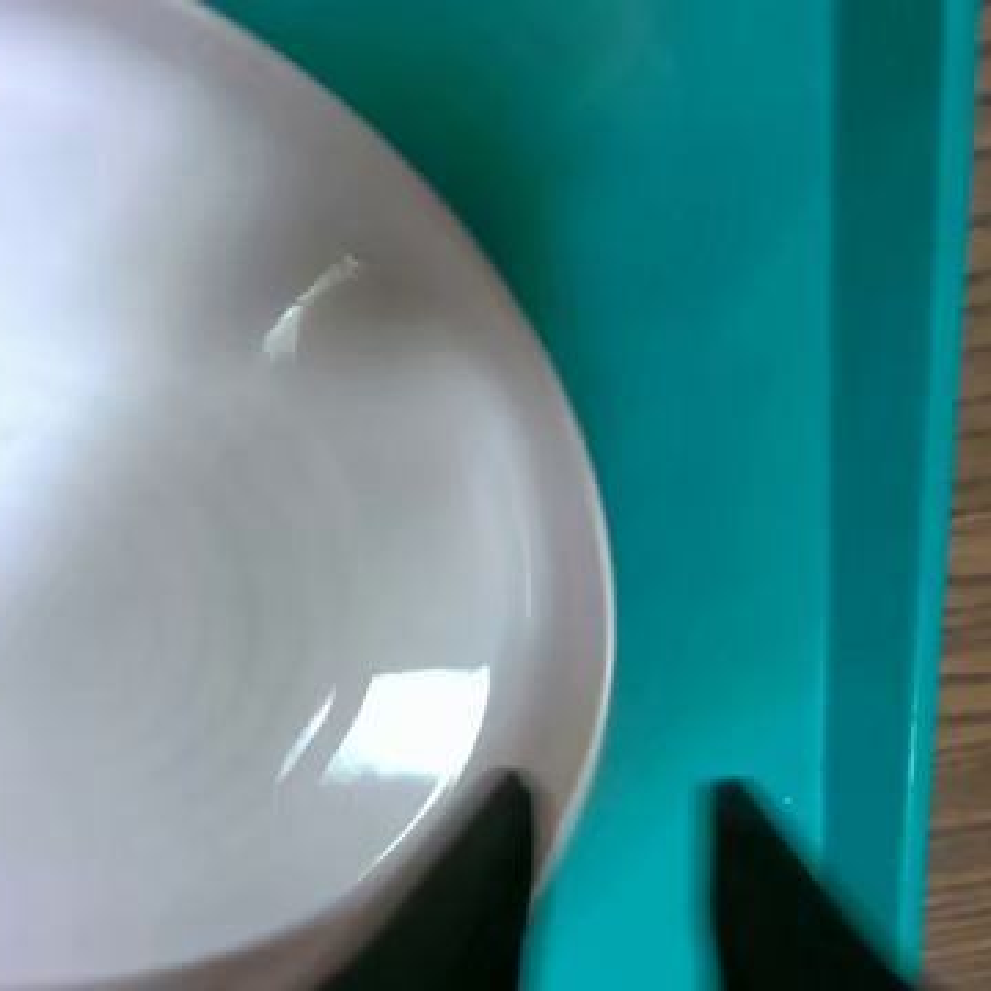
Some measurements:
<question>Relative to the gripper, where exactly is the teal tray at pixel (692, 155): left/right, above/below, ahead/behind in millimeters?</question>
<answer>The teal tray is 11 millimetres to the right, 59 millimetres up and 77 millimetres forward.</answer>
